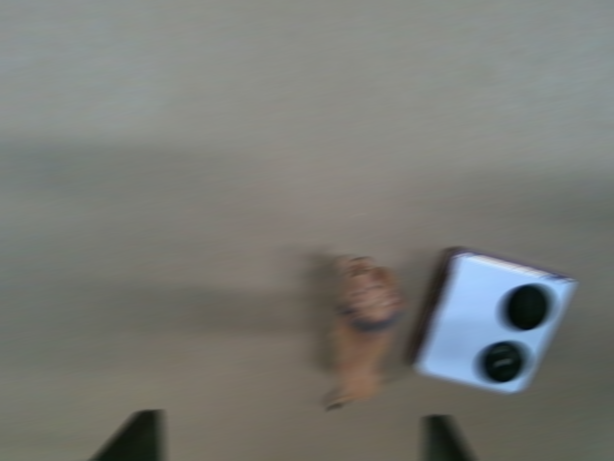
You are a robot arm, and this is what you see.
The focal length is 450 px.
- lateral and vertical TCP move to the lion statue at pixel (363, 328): 3.0 centimeters to the right and 3.1 centimeters up
